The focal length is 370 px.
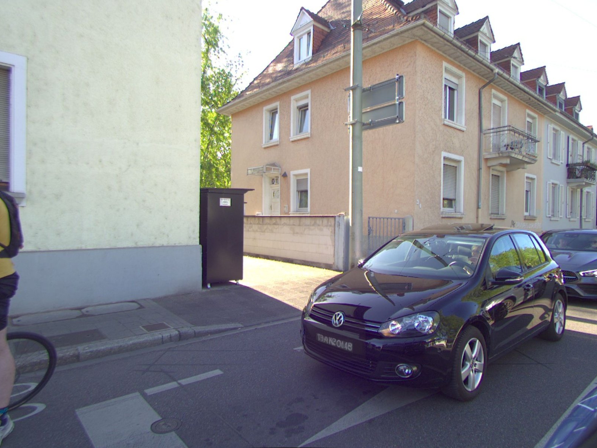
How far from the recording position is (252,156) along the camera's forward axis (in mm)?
19353

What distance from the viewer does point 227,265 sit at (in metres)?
7.62

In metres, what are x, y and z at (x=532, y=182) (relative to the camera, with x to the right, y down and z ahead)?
(12.33, -2.10, 19.73)

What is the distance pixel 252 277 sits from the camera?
28.2ft

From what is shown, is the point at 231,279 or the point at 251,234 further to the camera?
the point at 251,234

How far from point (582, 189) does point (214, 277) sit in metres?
27.6

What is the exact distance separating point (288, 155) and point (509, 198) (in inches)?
409

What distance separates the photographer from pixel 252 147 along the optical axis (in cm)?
1935

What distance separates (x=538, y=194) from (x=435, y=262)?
714 inches

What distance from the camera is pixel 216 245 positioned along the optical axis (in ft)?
24.5

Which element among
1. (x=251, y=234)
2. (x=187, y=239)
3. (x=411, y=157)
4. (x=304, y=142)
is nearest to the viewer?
(x=187, y=239)

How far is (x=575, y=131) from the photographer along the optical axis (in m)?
24.2

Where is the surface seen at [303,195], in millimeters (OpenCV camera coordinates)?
(199, -1268, 16956)

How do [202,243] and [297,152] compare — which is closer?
[202,243]

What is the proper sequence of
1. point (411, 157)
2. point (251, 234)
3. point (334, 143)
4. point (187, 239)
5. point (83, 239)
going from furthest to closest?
point (334, 143) → point (251, 234) → point (411, 157) → point (187, 239) → point (83, 239)

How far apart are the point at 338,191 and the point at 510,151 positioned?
277 inches

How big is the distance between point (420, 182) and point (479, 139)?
4.75 m

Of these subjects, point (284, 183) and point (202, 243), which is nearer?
point (202, 243)

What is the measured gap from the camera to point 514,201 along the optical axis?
17672 millimetres

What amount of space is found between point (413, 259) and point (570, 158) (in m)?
24.3

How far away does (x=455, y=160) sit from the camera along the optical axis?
1420 centimetres

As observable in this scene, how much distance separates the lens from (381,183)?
1319 centimetres

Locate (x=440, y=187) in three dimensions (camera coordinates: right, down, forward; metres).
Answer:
(5.02, -1.25, 13.19)
